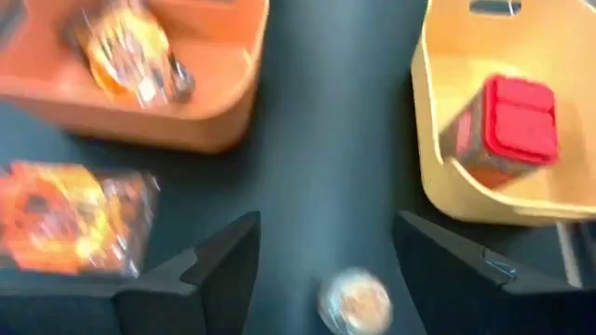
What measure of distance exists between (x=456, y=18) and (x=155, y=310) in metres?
0.338

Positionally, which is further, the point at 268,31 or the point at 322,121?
the point at 268,31

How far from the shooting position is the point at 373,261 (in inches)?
9.33

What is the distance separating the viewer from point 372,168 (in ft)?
0.883

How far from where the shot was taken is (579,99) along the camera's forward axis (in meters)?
0.261

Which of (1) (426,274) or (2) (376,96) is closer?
(1) (426,274)

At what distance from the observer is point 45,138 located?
26.0cm

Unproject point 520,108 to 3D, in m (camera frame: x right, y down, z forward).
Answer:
(0.148, -0.042, 0.201)

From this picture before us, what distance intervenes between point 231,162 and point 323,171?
0.265 ft

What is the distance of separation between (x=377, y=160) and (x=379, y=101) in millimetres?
65

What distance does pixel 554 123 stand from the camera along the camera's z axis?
199mm

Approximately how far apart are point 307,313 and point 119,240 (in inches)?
5.97

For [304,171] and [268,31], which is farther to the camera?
[268,31]

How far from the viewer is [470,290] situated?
0.214ft

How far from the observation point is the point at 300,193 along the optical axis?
25.5cm

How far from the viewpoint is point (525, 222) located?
0.238m

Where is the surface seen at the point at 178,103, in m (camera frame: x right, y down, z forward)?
(-0.107, -0.058, 0.263)

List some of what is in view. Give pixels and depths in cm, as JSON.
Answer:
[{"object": "tiny silver-lidded jar", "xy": [354, 301], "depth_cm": 16.8}, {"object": "red cube box", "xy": [504, 127], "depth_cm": 19.4}]
